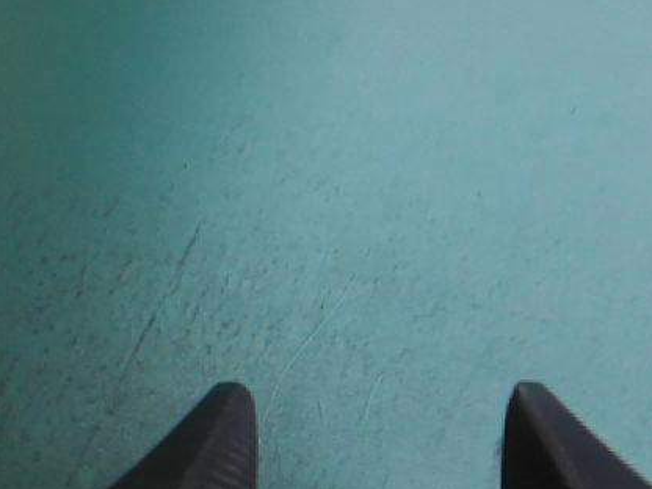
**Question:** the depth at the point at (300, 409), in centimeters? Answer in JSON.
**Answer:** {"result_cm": 41.1}

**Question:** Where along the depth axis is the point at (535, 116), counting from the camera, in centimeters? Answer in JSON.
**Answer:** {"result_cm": 48.8}

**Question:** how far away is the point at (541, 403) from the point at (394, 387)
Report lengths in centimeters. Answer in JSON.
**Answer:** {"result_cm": 31.5}

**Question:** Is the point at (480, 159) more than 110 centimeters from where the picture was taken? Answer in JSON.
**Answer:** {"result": false}

